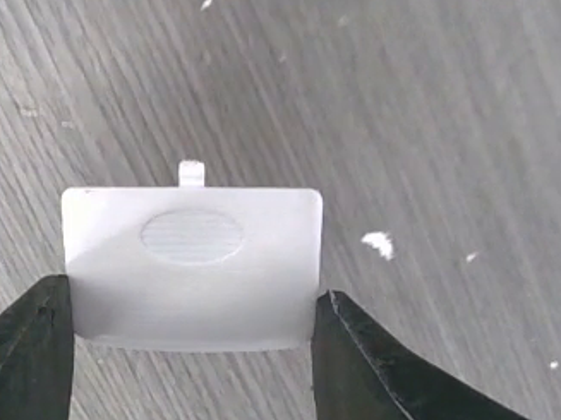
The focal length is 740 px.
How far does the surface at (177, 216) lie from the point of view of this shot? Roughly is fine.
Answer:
14 centimetres
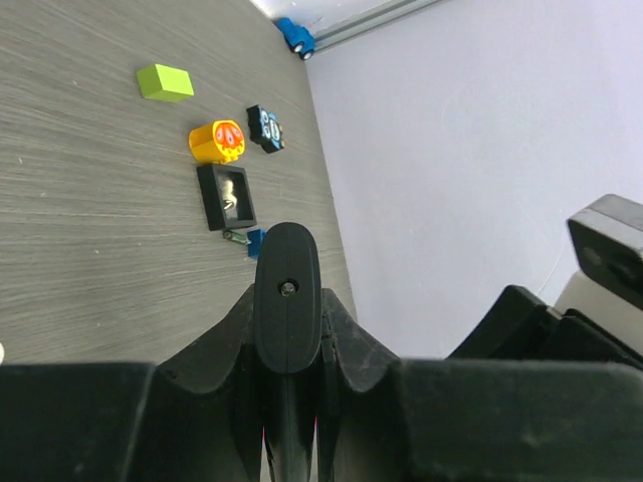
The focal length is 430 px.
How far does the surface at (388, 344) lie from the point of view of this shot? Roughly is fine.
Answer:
84 centimetres
